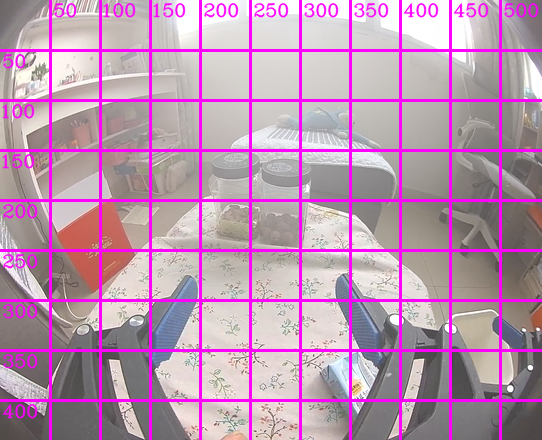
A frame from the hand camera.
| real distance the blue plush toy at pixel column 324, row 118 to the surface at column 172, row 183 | 36.7 in |
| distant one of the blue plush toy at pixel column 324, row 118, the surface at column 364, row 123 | the surface at column 364, row 123 |
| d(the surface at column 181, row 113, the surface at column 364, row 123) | 44.5 in |
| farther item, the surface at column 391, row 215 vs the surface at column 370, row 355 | the surface at column 391, row 215 |
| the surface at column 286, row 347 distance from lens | 10.0 in |
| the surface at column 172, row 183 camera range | 46.3 in |
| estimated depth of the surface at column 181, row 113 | 44.6 in |
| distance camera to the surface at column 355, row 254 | 15.3 in |
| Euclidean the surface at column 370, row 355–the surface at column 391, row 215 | 45.6 in |
